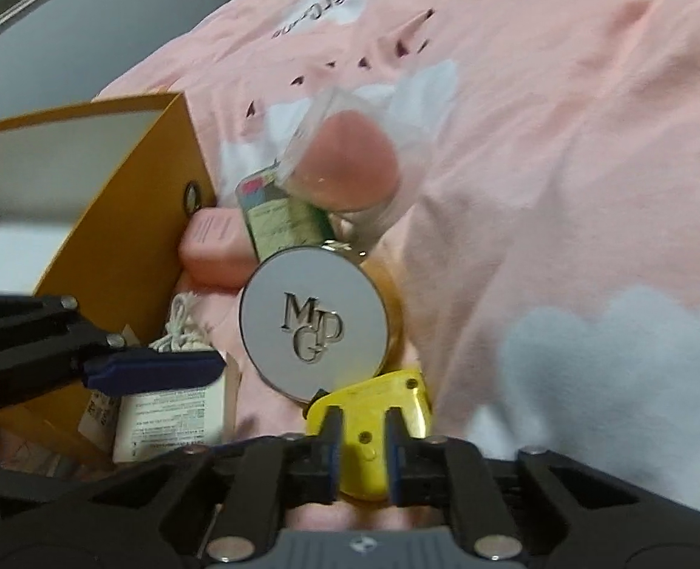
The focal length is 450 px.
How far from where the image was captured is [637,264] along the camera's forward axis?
0.086 metres

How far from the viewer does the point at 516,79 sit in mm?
192

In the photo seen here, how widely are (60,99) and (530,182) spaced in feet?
5.530

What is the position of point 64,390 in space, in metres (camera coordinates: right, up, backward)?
(-0.137, -0.049, -0.183)

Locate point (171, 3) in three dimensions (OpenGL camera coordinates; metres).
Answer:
(-0.792, 1.246, -1.628)

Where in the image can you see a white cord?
(185, 325)

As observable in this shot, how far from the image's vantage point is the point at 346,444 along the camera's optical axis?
17.3 cm

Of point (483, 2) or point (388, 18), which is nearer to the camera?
point (483, 2)

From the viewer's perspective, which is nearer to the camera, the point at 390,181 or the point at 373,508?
the point at 373,508

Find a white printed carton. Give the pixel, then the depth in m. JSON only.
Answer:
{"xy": [167, 417], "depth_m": 0.212}

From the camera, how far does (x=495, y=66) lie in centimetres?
20.5

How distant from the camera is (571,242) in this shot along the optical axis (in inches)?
4.19

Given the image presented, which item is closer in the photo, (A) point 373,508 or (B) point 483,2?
(A) point 373,508

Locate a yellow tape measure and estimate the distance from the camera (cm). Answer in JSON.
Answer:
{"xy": [366, 410], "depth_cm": 18.1}

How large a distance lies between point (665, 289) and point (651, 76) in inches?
3.88

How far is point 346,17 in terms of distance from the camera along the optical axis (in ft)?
1.624

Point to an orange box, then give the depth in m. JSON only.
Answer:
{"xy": [129, 240], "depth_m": 0.235}

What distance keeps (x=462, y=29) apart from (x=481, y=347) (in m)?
0.213

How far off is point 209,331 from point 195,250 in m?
0.052

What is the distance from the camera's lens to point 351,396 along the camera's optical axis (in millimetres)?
188

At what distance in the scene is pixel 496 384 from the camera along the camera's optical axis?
121 mm
